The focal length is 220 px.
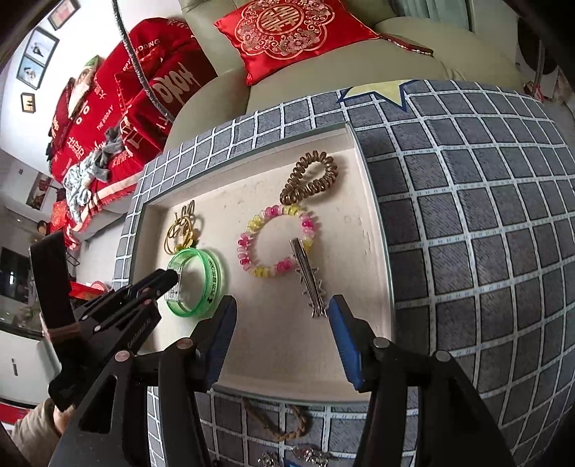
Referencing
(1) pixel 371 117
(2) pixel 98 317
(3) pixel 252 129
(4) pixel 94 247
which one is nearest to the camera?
(2) pixel 98 317

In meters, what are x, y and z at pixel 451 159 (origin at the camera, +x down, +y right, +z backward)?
(-0.077, 0.154, -0.145)

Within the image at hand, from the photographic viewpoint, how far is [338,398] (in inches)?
4.33

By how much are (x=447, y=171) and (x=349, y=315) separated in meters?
0.16

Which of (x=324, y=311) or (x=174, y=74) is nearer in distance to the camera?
(x=324, y=311)

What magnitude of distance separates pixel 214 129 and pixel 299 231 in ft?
0.80

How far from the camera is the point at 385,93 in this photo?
0.640 feet

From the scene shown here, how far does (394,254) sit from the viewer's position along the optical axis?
0.15m

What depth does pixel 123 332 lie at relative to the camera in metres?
0.12

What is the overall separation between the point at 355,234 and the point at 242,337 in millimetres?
131

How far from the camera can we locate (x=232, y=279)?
8.01 inches

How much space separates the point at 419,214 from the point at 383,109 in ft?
0.43

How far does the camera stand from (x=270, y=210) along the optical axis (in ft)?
0.65

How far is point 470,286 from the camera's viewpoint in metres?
0.12

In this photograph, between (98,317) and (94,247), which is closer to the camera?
(98,317)

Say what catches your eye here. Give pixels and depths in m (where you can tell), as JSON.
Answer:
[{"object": "brown spiral hair tie", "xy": [311, 178]}, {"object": "braided brown cord", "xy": [277, 424]}, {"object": "green bangle", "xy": [212, 284]}, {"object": "grey grid-patterned cloth", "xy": [485, 216]}, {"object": "metal hair clip", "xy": [309, 273], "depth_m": 0.166}, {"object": "cream tray", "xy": [299, 353], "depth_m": 0.158}]

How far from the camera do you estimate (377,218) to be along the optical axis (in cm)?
13.7

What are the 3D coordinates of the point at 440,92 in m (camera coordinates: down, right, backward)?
(-0.178, 0.185, -0.161)
